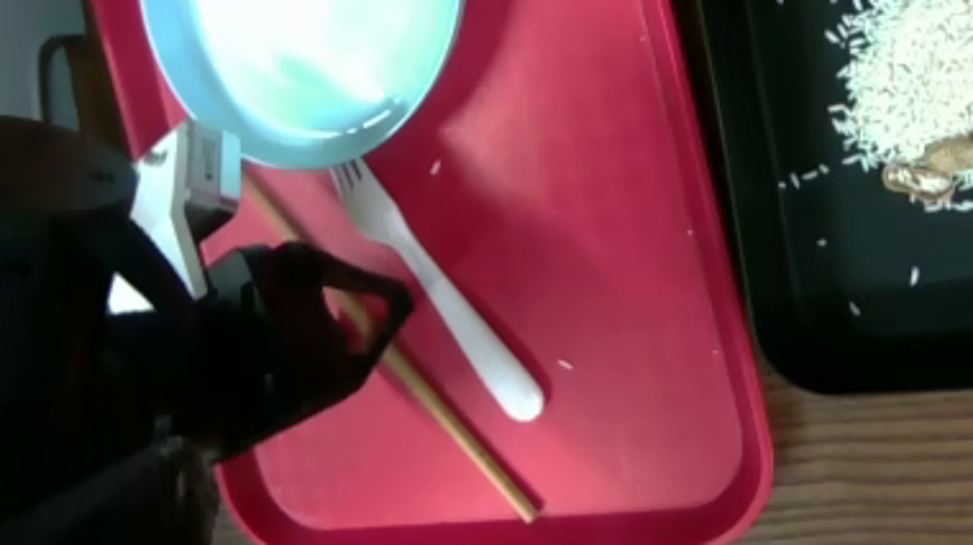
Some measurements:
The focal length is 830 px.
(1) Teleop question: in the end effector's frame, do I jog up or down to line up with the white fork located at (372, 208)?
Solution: down
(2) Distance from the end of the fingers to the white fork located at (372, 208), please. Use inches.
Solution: approximately 12.4 inches
